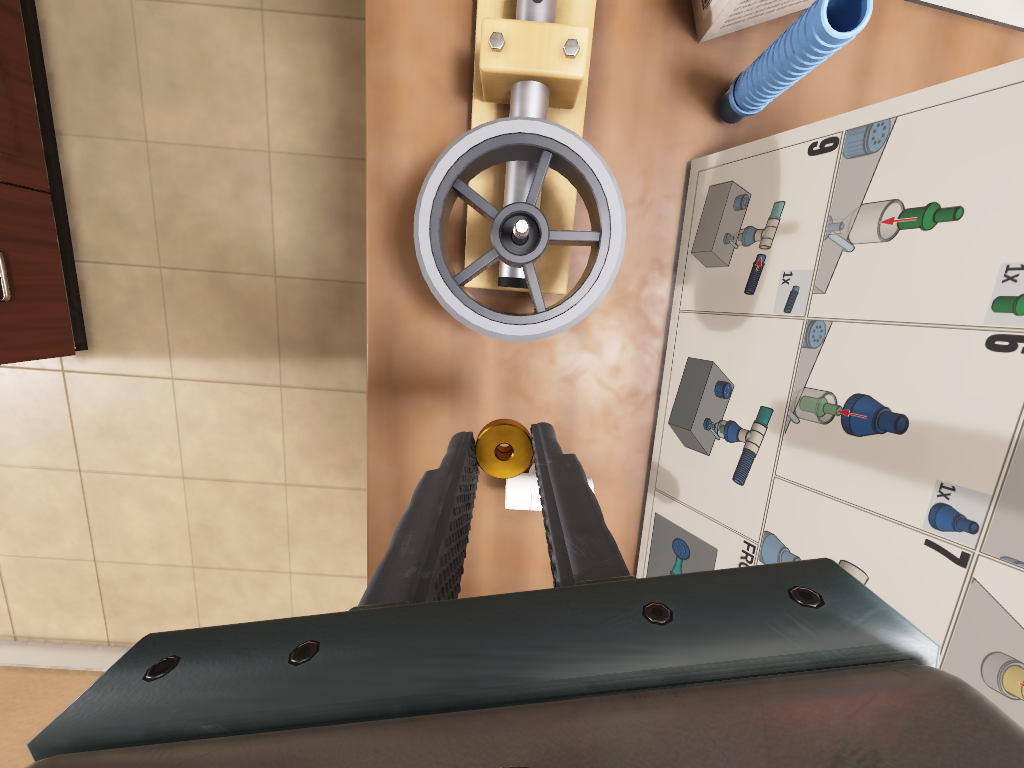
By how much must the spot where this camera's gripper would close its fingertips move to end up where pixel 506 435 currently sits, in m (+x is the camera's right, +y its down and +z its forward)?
(0.001, -0.008, -0.010)

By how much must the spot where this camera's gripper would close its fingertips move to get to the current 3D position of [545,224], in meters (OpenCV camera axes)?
(0.023, -0.125, 0.017)

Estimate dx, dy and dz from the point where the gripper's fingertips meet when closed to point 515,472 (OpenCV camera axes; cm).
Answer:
(0.6, 1.1, -0.5)

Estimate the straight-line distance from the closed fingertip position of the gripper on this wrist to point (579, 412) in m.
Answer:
0.144

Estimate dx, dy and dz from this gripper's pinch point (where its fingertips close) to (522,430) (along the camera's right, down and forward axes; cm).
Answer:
(0.9, -1.1, -1.0)

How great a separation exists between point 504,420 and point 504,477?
0.029 meters

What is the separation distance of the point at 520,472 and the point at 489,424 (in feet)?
0.096

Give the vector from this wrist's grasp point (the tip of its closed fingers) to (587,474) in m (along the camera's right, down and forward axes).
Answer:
(0.071, 0.046, 0.141)

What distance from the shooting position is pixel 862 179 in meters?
0.206

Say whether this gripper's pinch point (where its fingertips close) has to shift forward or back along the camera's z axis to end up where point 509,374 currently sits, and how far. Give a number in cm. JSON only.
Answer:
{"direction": "forward", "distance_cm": 12.2}

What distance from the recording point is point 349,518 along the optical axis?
130.3cm

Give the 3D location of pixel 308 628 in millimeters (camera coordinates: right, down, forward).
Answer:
(-36, 44, 70)

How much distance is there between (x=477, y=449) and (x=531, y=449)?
2.7 cm

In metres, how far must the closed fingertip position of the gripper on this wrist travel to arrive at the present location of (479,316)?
0.081

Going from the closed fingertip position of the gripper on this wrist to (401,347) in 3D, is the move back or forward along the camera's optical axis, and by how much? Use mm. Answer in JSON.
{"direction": "forward", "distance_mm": 117}

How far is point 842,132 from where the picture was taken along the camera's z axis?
21.2 centimetres

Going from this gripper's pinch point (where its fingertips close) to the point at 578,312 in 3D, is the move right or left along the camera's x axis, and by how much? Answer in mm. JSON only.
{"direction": "right", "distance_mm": 43}

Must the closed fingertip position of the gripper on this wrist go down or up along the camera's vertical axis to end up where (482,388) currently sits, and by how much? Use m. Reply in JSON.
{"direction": "up", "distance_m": 0.030}

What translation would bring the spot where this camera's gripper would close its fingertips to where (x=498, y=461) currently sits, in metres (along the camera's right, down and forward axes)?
(-0.003, 0.005, -0.007)

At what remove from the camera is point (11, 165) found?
919 millimetres
